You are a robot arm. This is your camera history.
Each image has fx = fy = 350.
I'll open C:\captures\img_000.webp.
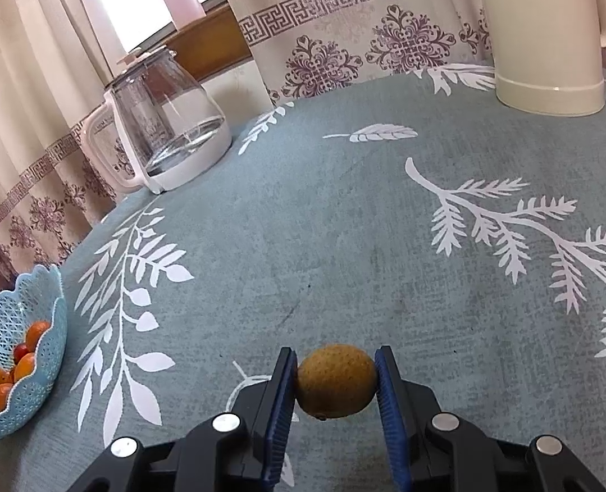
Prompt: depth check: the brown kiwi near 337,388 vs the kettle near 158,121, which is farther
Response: The kettle is further away.

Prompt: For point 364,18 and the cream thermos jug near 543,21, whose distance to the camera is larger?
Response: It would be point 364,18.

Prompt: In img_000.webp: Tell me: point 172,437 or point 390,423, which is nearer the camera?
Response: Should be point 390,423.

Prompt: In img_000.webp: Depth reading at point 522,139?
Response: Depth: 22.8 cm.

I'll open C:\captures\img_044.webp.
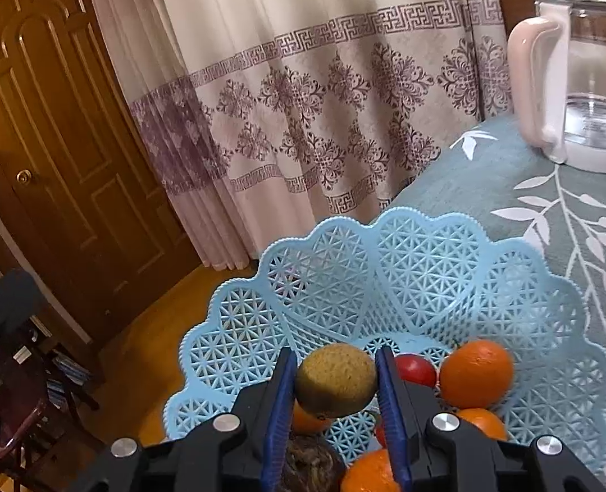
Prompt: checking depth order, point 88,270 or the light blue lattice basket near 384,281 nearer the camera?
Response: The closer one is the light blue lattice basket near 384,281.

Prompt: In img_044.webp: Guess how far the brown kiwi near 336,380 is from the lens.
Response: The brown kiwi near 336,380 sits about 10.1 cm away.

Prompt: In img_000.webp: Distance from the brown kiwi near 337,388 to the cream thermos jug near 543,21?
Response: Looks like 32.7 cm.

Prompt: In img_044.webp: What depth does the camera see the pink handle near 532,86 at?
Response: Close to 23.4 cm.

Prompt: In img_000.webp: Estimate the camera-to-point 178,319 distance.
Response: I'd say 23.0 cm.

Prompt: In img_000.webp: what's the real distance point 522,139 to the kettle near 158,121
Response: roughly 45.0 cm

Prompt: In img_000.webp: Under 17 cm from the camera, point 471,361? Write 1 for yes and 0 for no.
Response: 1

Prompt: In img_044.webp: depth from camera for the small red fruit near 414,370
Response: Around 15.9 cm.

